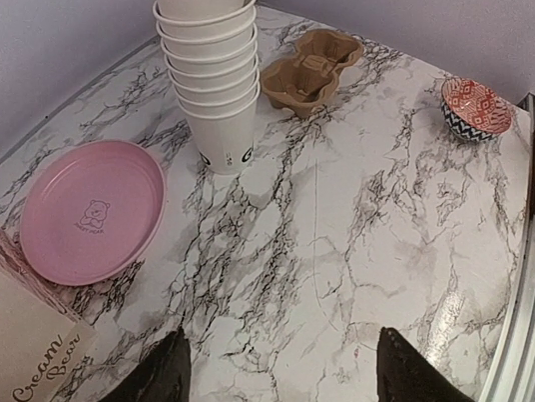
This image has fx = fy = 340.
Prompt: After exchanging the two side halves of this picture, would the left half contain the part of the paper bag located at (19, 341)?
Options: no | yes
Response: no

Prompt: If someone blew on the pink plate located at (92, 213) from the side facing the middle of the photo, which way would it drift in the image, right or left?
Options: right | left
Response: left

